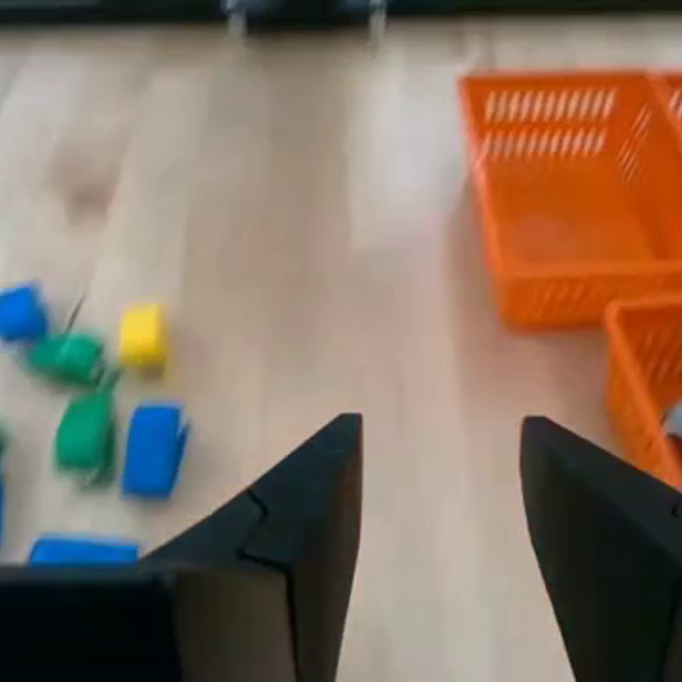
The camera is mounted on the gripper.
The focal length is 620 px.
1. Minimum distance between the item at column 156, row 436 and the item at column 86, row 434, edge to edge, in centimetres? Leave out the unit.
1.1
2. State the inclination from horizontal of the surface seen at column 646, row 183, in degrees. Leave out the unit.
84
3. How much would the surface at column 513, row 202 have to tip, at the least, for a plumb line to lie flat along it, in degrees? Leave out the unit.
89
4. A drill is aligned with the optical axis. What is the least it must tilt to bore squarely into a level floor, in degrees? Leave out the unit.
35
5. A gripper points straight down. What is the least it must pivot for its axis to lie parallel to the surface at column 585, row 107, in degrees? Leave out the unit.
12
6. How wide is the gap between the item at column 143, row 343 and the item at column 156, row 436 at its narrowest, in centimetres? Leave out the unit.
2.6
